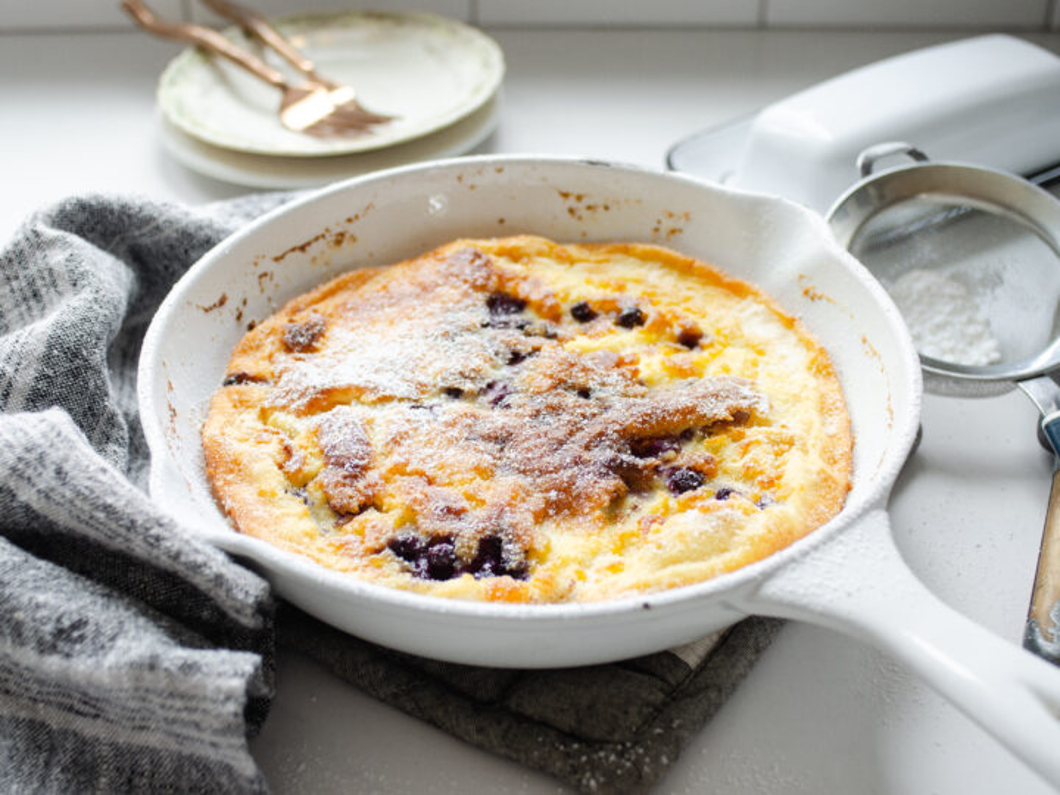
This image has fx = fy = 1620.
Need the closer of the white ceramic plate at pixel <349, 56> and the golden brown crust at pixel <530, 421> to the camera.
the golden brown crust
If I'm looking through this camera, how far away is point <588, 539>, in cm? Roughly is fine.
51 cm
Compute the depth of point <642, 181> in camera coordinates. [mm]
617 mm
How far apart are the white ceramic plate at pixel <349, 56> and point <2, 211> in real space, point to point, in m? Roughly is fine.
0.19 m
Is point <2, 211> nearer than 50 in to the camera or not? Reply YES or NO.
YES
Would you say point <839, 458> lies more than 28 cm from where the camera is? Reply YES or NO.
YES
